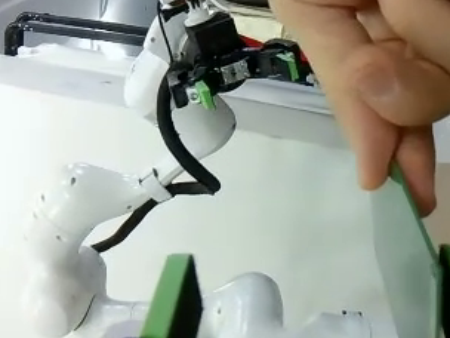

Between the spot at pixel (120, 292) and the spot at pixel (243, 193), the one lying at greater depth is the spot at pixel (120, 292).
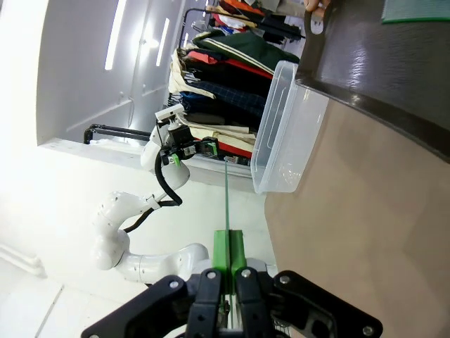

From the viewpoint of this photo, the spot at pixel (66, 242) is 2.2 metres away.
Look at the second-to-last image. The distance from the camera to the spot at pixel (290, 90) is 2.2 metres.
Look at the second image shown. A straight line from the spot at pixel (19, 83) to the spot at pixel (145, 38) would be 2.6 metres long.
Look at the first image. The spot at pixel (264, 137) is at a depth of 1.9 metres.
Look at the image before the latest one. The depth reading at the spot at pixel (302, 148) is 1.9 metres.
